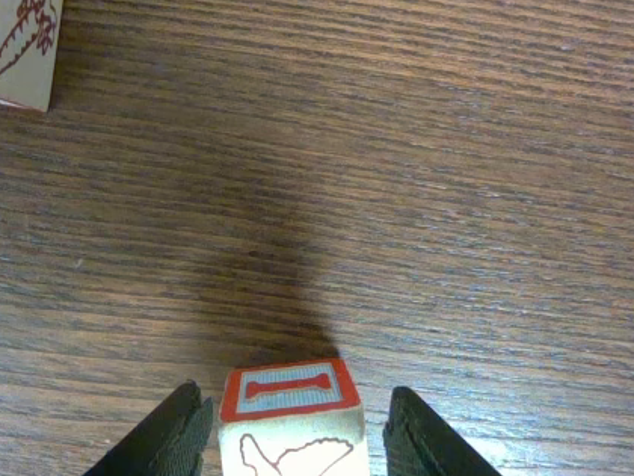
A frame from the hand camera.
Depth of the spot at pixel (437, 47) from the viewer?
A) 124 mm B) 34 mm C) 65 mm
A)
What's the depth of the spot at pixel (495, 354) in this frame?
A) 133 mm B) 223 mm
A)
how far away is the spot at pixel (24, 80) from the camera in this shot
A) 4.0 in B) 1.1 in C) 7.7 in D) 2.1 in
A)
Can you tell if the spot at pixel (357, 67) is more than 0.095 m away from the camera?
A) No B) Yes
B)
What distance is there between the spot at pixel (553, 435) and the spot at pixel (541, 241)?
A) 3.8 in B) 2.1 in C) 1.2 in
B)
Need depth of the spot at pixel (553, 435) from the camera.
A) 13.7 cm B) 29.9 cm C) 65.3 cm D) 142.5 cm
A)
